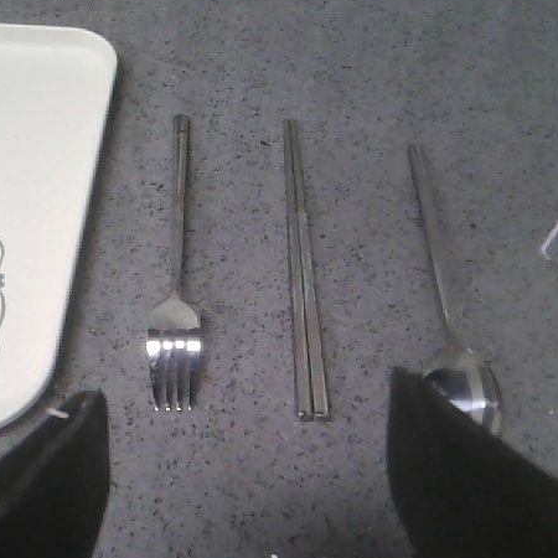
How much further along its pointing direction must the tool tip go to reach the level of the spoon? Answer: approx. 14.9 centimetres
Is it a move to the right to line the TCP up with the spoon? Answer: yes
